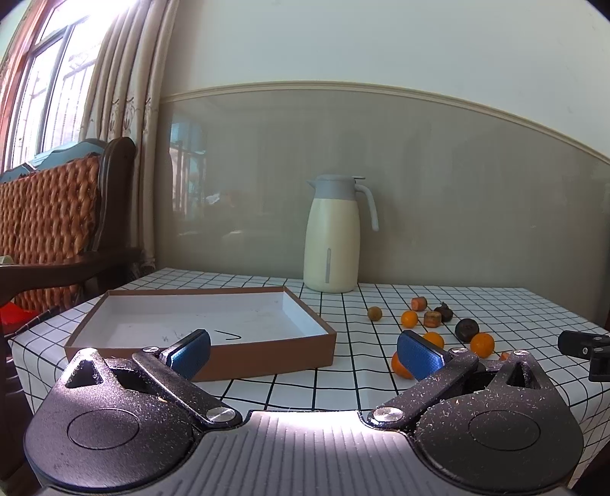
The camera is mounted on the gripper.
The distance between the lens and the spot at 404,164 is 729 millimeters.
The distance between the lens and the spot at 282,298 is 526 millimeters.
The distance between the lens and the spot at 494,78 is 651 millimeters.
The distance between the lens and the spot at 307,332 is 421 millimeters.
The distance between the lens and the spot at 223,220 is 800 millimeters.
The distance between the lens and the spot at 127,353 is 246 millimeters.
